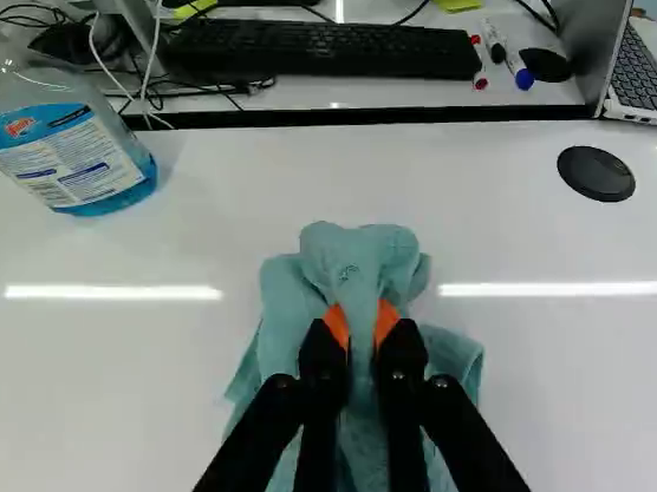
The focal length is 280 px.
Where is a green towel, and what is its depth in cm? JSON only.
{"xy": [359, 263], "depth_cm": 15.1}
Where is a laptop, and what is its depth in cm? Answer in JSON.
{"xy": [643, 70], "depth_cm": 40.6}
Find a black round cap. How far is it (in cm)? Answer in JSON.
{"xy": [596, 174], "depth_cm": 33.1}
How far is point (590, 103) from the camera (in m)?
0.370
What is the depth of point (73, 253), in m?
0.278
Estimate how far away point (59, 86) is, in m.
0.210
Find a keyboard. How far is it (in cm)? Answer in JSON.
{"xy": [325, 50], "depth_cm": 38.2}
